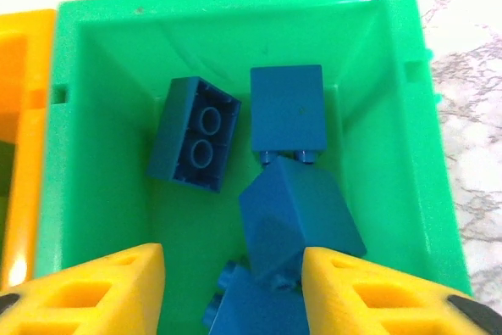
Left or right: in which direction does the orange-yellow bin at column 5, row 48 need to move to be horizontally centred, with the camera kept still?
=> right
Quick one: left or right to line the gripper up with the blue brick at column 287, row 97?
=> right
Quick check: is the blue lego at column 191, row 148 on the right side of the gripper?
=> nope
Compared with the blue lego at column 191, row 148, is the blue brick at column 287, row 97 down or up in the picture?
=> up
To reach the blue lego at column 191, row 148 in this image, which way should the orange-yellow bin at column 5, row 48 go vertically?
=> down
